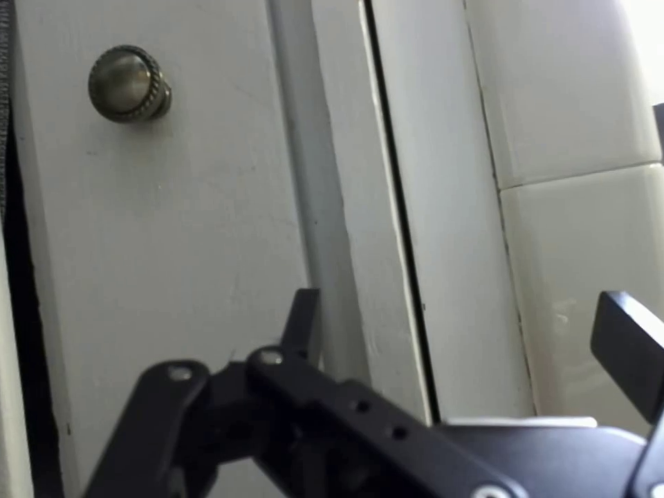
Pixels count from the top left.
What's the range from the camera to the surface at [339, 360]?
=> Approximately 21.0 cm.
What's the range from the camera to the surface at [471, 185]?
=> Approximately 21.0 cm.
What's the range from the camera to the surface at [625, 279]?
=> Approximately 19.3 cm.
